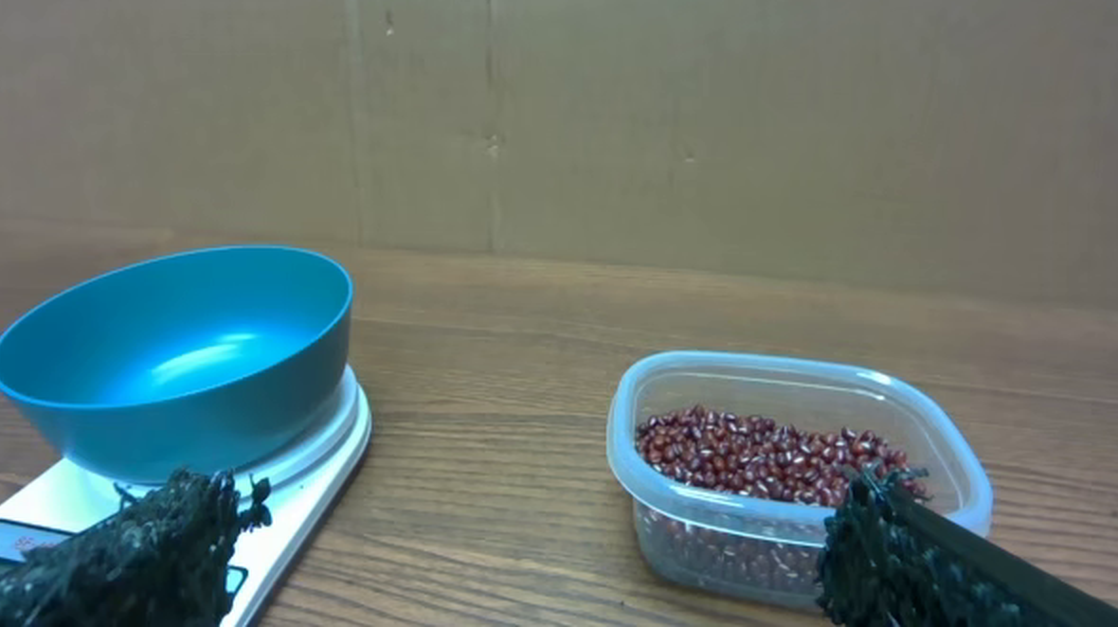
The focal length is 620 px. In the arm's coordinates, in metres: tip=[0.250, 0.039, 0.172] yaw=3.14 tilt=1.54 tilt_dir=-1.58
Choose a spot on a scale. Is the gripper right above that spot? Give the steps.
Scale: at (67, 501)
Spot straight below the gripper: below the picture
Error right in the picture ≈ -0.237 m
Error up in the picture ≈ 0.157 m
Picture right, in the arm's axes = (cos(yaw), sin(yaw)) = (cos(3.14), sin(3.14)) = (-1.000, 0.002)
Picture up, in the arm's axes = (-sin(yaw), cos(yaw)) = (-0.002, -1.000)
Move = error right × picture right + error up × picture up = -0.237 × (-1.000, 0.002) + 0.157 × (-0.002, -1.000) = (0.237, -0.157) m
New position = tip + move = (0.250, 0.039) + (0.237, -0.157) = (0.487, -0.118) m
Length of the move = √(0.237² + (-0.157)²) = 0.284 m
Lined up (within 0.02 m)? 0.284 ≥ 0.02, so no
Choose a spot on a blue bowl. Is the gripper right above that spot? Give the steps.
Blue bowl: at (169, 370)
Spot straight below the gripper: below the picture
Error right in the picture ≈ -0.227 m
Error up in the picture ≈ 0.243 m
Picture right, in the arm's axes = (cos(yaw), sin(yaw)) = (cos(3.14), sin(3.14)) = (-1.000, 0.002)
Picture up, in the arm's axes = (-sin(yaw), cos(yaw)) = (-0.002, -1.000)
Move = error right × picture right + error up × picture up = -0.227 × (-1.000, 0.002) + 0.243 × (-0.002, -1.000) = (0.227, -0.243) m
New position = tip + move = (0.250, 0.039) + (0.227, -0.243) = (0.477, -0.204) m
Length of the move = √(0.227² + (-0.243)²) = 0.333 m
Lined up (within 0.02 m)? 0.333 ≥ 0.02, so no
